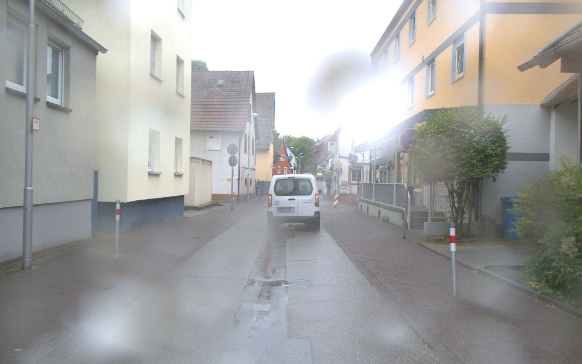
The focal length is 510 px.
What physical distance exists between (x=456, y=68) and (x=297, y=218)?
7116mm

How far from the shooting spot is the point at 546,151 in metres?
13.9

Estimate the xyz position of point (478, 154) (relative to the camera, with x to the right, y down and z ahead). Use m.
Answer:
(4.53, -0.63, 12.30)

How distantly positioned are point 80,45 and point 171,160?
656 cm

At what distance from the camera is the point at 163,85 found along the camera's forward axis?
1638cm

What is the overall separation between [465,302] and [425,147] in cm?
694

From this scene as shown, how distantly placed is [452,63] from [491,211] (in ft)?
18.7

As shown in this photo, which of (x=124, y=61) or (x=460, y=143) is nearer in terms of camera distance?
(x=460, y=143)

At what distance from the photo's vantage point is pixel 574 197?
6176 mm

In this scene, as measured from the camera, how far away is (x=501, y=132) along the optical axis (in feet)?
40.4

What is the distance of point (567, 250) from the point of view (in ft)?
19.8

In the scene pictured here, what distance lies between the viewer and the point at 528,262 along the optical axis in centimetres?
716

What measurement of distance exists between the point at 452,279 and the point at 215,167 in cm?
3114

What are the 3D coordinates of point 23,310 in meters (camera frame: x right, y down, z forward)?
(-3.07, 1.41, 5.91)

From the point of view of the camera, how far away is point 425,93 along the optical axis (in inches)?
807

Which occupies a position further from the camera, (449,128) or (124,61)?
(124,61)

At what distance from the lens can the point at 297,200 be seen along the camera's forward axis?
16339 mm

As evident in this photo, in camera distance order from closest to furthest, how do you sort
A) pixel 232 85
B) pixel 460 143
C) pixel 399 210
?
pixel 460 143 < pixel 399 210 < pixel 232 85

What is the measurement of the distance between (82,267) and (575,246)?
7440mm

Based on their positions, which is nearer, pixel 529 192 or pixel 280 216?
pixel 529 192

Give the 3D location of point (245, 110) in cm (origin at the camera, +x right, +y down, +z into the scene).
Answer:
(-347, -518, 3886)

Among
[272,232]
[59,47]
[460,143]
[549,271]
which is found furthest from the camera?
[272,232]

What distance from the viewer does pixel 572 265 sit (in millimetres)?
6267
